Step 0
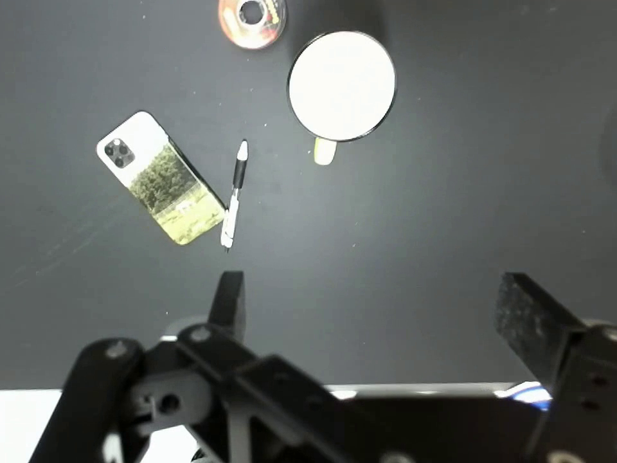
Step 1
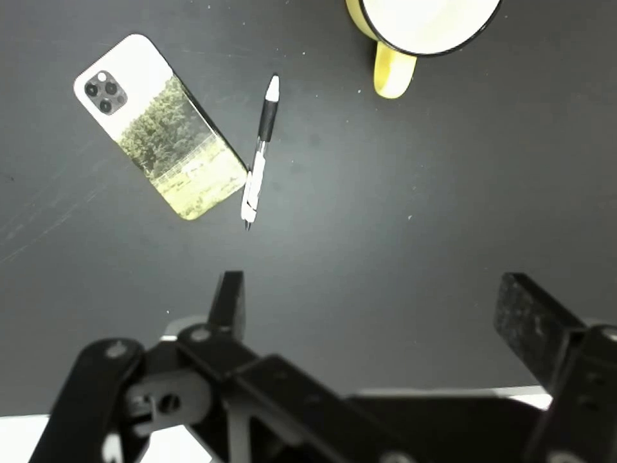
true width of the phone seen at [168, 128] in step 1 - 7.6 cm.
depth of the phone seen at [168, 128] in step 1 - 39.5 cm.
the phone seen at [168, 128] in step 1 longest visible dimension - 15.0 cm.
